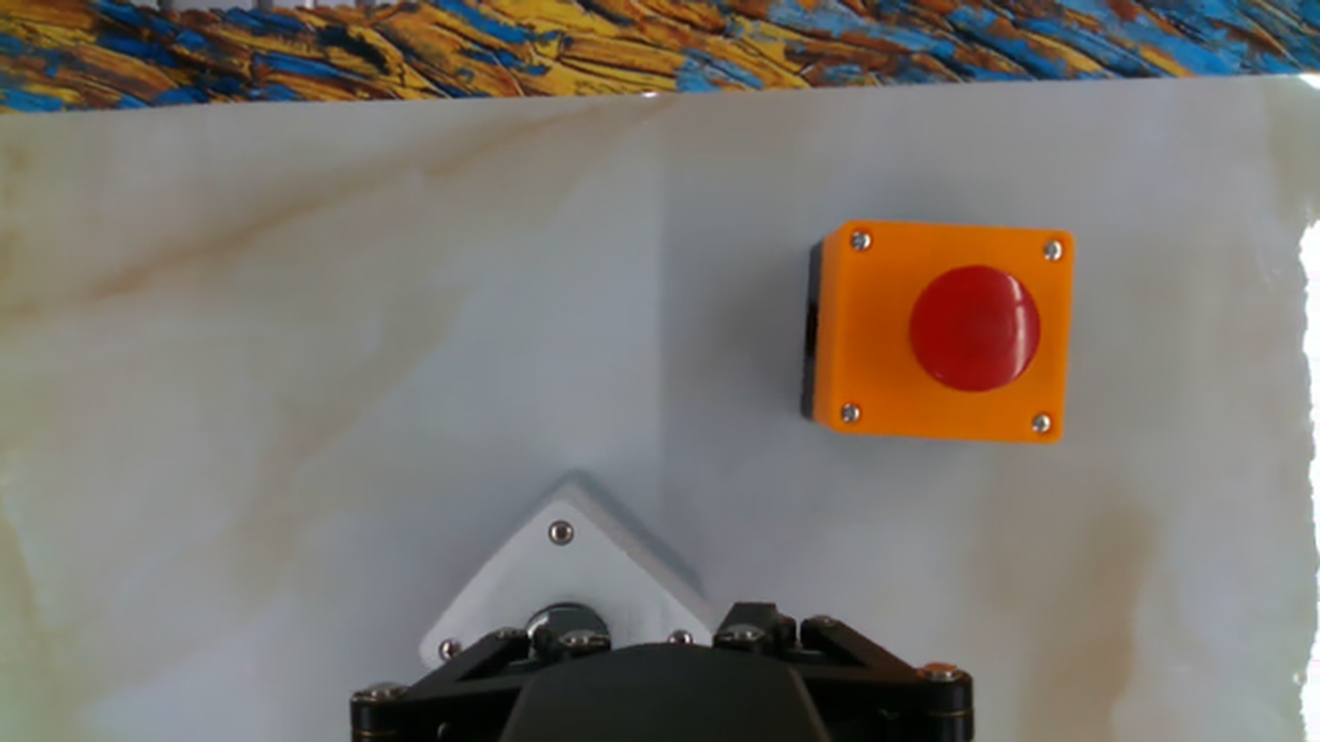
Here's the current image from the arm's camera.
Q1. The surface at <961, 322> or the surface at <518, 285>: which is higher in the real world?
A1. surface at <961, 322>

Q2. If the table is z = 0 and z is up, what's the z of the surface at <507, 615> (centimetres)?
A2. 7.4

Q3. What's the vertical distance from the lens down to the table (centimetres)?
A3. 37.6

